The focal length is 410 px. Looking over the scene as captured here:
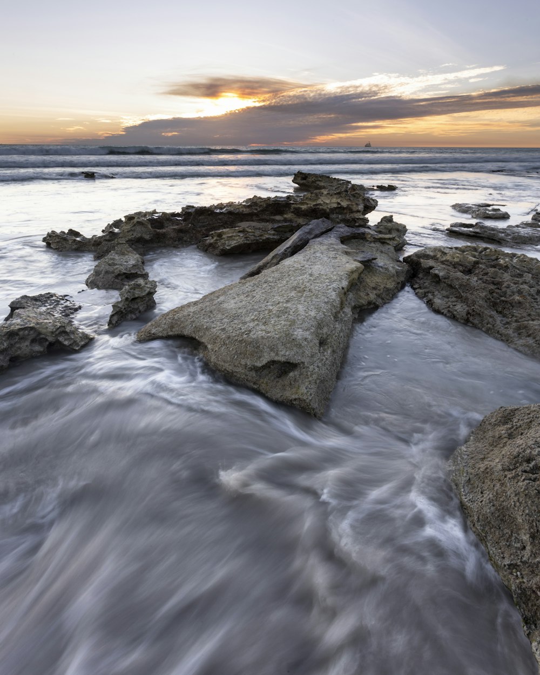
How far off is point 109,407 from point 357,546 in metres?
2.04

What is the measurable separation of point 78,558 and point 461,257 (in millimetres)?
5092

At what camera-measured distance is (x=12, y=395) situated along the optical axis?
3.27 meters

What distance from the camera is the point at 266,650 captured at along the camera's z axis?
5.57ft

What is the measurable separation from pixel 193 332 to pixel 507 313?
10.7 feet

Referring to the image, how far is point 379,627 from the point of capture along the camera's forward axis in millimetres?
1732

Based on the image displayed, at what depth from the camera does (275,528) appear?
2.23 m

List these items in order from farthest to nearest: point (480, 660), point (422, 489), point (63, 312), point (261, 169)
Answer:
point (261, 169) > point (63, 312) > point (422, 489) > point (480, 660)

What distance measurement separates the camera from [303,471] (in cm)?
261

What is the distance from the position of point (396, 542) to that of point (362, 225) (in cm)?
600

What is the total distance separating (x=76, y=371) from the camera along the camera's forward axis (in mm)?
3557

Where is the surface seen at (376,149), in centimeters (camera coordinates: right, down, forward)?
(1806, -3193, 6969)

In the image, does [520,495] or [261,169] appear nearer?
[520,495]

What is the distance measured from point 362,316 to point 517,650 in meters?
3.39

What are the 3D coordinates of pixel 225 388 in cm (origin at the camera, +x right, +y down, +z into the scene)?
(-35, 40, 324)

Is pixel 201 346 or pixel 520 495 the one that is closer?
pixel 520 495

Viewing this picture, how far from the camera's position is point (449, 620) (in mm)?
1730

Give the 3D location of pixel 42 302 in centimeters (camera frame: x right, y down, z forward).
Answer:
(-250, -38, 450)

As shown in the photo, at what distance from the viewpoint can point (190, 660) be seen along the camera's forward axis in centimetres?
170

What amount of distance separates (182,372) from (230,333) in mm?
573

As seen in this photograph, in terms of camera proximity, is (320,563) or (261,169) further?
(261,169)

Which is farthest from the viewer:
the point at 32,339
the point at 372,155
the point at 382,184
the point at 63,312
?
the point at 372,155

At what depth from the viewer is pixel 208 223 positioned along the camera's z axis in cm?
775
